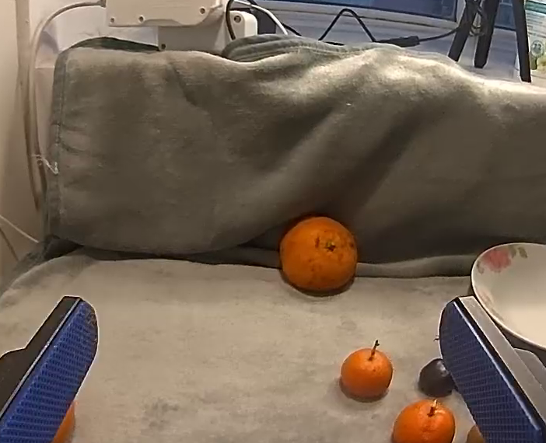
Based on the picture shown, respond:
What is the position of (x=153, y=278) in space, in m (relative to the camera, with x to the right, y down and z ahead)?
(-0.112, 0.055, 0.439)

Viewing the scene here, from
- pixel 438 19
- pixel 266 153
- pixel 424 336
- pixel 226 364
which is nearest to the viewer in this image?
pixel 226 364

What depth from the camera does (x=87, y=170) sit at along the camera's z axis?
0.414 meters

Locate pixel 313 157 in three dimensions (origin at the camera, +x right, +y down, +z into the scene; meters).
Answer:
(0.036, -0.056, 0.415)

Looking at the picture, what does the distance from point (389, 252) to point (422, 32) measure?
797 mm

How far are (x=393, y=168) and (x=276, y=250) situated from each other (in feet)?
0.466

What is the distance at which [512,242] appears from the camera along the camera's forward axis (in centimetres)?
47.6

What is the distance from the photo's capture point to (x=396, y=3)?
3.478 ft

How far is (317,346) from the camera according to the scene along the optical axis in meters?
0.378

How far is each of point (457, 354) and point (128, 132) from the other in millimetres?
382

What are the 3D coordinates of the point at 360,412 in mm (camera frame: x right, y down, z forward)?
(62, 138, 320)

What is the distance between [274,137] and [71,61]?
20.6 cm

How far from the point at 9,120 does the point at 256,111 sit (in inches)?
9.47

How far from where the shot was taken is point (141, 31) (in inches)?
18.90

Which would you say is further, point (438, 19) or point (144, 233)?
point (438, 19)

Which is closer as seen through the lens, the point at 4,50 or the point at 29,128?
the point at 4,50

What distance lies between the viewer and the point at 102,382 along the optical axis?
323mm

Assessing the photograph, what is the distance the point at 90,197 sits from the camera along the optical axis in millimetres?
419

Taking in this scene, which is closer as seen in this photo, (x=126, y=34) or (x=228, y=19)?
(x=228, y=19)

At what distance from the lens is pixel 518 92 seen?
1.336 ft

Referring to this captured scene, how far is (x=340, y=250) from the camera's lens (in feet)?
1.410

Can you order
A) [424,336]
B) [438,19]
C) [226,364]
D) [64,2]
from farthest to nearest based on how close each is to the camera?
[438,19] → [64,2] → [424,336] → [226,364]

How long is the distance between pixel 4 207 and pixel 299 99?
0.984 feet
